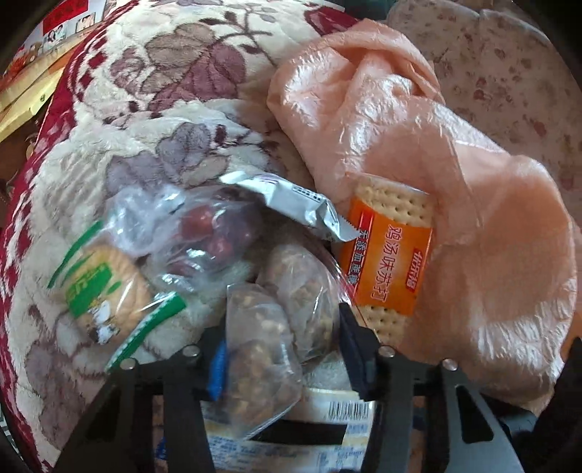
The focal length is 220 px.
Answer this for the image: the spot at <342, 116> closer to the camera than the spot at <429, 400>? (yes/no)
no

Depth check: which is nearer the camera, the spot at <147, 315> or the spot at <366, 80>?
the spot at <147, 315>

Give the depth of the spot at <263, 133> relative to the camera. A rough figure will do.
201 mm

Depth to the spot at <381, 238>, please. A rough figure will do.
123 mm

please estimate depth for the spot at <325, 285>
A rough figure will do.
110 mm

